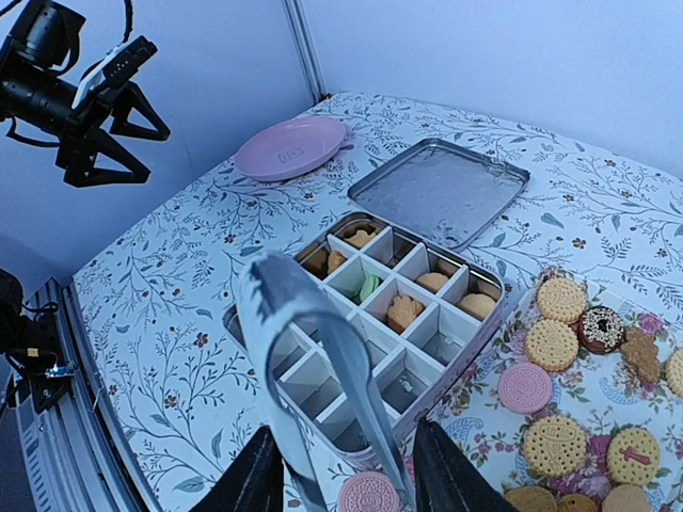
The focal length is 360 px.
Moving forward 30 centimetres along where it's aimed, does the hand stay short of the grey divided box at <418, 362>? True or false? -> false
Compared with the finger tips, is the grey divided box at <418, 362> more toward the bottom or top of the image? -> top
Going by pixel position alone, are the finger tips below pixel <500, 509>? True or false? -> false
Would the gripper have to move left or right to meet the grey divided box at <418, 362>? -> right
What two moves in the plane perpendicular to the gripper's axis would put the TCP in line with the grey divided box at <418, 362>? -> right 5.5 centimetres, down 9.1 centimetres
